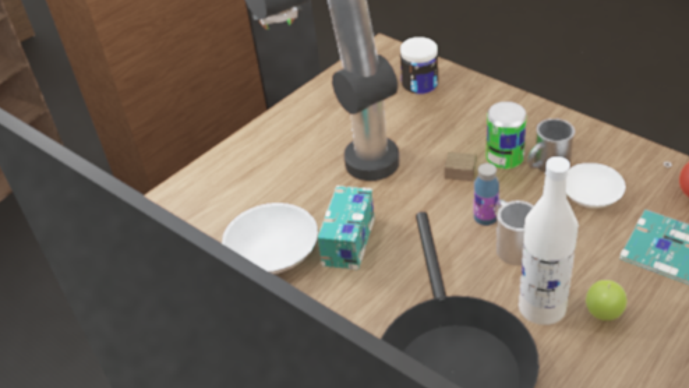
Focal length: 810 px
Q1. Which is further off, the surface at (x=293, y=232) or the pan at (x=467, y=339)?
A. the pan at (x=467, y=339) B. the surface at (x=293, y=232)
A1. B. the surface at (x=293, y=232)

Q2. Work out whether the bottle at (x=548, y=250) or the bowl at (x=272, y=236) is the more distant one.
A. the bowl B. the bottle
A2. A. the bowl

Q3. How far away does the surface at (x=619, y=182) sit from the point where this was shot?
A. 6.27 m B. 0.69 m C. 1.44 m D. 3.00 m
A3. C. 1.44 m

Q4. Can you measure the bottle at (x=548, y=250) to the pan at (x=467, y=339)?
A. 0.13 m B. 0.21 m C. 0.33 m D. 0.54 m
A4. B. 0.21 m

